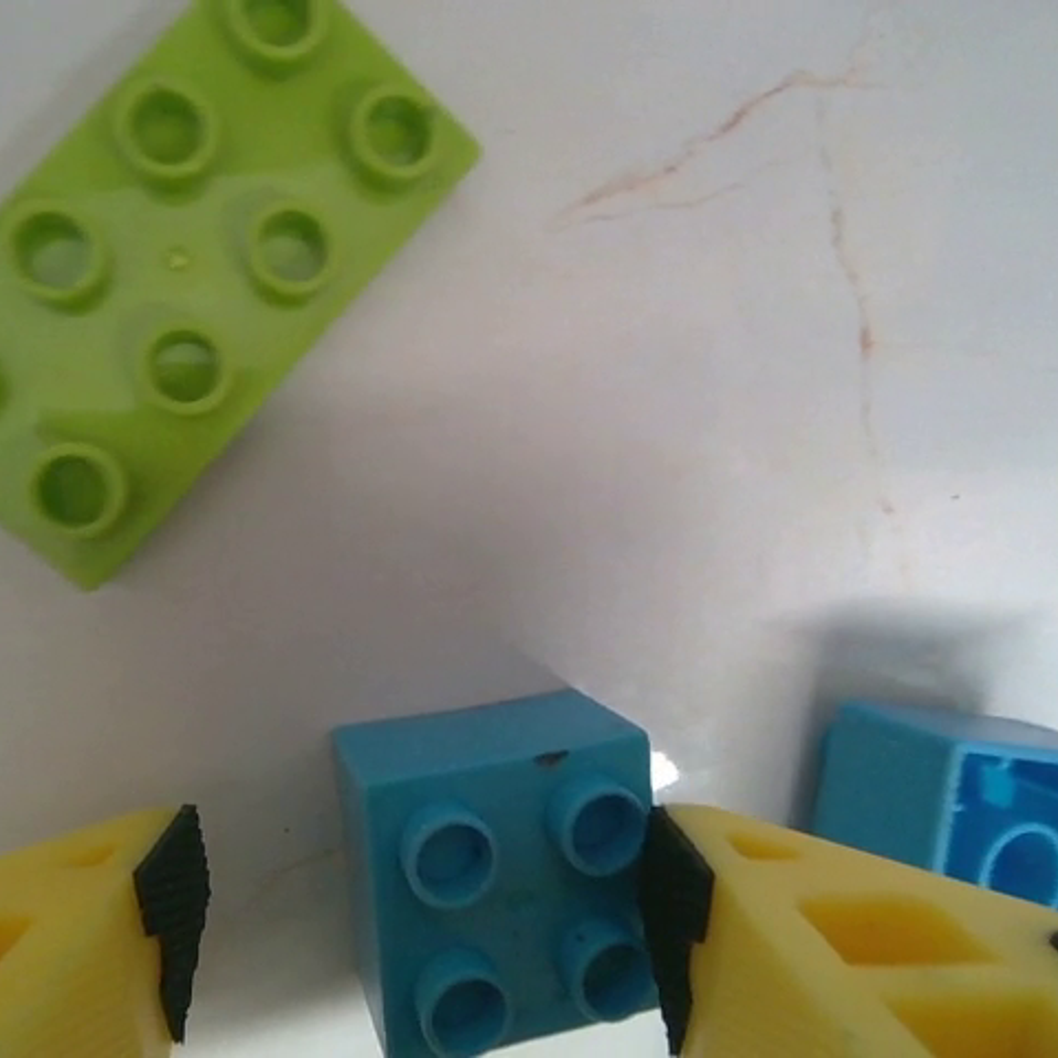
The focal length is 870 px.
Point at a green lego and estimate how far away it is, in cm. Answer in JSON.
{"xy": [78, 362], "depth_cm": 8.4}
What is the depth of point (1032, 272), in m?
0.121
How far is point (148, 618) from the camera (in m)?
0.097
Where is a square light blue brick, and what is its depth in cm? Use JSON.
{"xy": [494, 816], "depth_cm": 8.8}
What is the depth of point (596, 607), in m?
0.110
